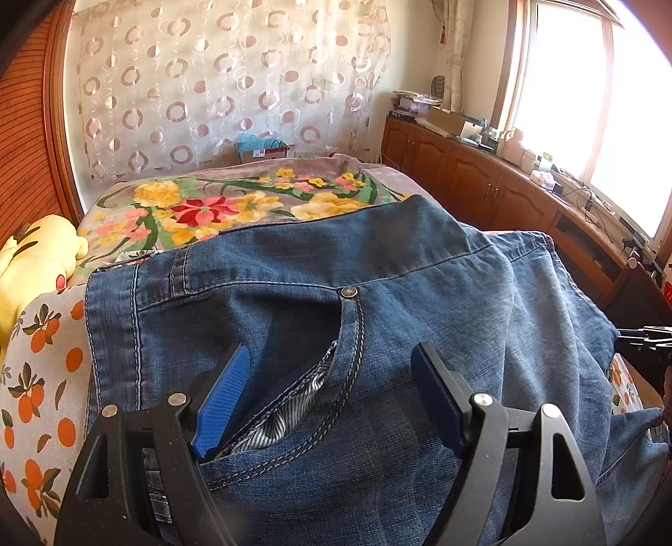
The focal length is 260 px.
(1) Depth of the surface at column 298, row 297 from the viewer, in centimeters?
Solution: 14.0
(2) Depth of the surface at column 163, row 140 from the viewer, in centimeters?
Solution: 125.0
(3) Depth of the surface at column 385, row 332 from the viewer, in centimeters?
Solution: 12.5
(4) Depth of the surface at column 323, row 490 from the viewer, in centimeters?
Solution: 7.4
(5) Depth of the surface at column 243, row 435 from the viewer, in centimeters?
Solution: 8.8
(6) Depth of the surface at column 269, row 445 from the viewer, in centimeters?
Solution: 8.5
